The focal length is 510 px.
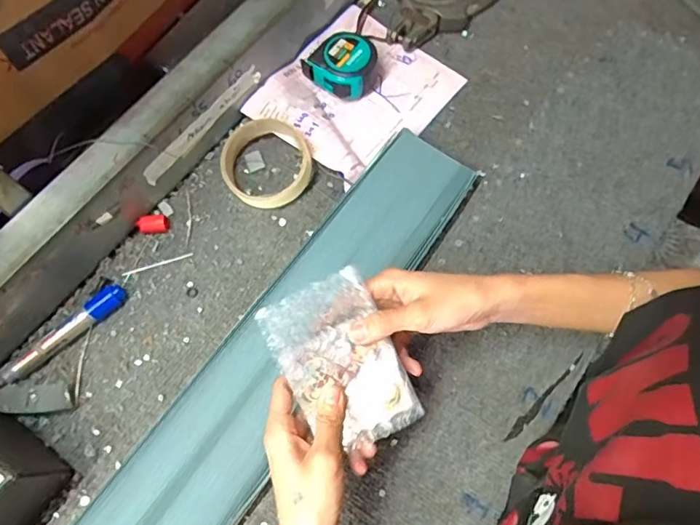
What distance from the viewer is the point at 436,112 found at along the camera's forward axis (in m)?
0.547

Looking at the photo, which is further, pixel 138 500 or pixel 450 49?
pixel 450 49

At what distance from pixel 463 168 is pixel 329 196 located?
5.31 inches

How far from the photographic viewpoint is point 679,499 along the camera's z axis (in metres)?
0.214

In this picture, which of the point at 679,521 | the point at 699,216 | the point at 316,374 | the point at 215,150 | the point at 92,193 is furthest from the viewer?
the point at 699,216

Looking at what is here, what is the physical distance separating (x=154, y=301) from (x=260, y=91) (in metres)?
0.236

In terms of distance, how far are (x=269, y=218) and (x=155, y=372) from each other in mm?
176

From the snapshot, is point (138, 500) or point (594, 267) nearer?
point (138, 500)

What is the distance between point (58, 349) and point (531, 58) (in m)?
0.563

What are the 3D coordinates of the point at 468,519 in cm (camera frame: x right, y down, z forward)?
(9.6, 20.7, 41.0)

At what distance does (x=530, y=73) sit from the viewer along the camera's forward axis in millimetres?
563

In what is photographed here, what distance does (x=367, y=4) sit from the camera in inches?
23.36

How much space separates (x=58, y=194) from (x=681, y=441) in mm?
456

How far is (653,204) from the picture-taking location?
50.4 centimetres

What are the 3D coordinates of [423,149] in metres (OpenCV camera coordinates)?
(0.074, -0.113, 0.507)

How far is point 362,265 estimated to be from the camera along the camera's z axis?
1.535ft

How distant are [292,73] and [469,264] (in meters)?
0.281

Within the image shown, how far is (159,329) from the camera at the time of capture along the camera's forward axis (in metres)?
0.460

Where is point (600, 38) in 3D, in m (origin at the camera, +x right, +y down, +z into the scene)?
(0.282, -0.252, 0.573)

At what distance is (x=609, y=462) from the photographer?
0.830ft

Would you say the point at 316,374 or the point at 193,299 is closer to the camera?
the point at 316,374

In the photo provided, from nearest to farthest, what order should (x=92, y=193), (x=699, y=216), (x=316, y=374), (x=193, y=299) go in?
(x=316, y=374), (x=92, y=193), (x=193, y=299), (x=699, y=216)

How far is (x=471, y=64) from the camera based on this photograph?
0.579 m
